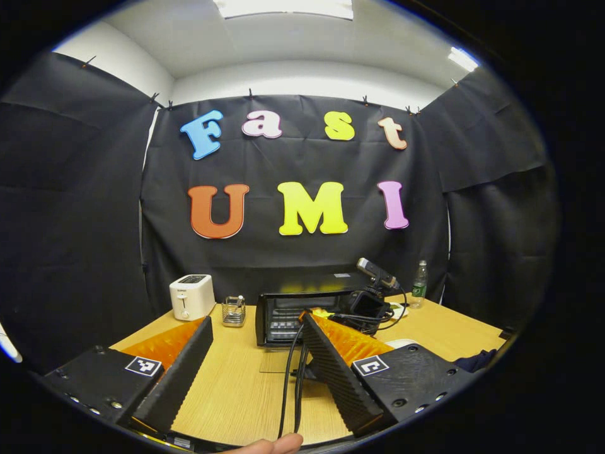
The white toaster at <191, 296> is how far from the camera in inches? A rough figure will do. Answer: 21 inches
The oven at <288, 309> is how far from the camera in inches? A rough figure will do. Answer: 25 inches
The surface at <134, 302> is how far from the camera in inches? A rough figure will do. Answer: 25 inches
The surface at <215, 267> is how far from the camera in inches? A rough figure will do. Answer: 33 inches
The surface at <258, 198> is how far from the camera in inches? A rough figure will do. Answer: 36 inches
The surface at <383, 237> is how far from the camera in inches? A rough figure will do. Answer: 37 inches
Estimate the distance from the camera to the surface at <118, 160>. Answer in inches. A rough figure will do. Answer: 23 inches
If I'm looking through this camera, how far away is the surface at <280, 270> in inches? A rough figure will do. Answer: 35 inches
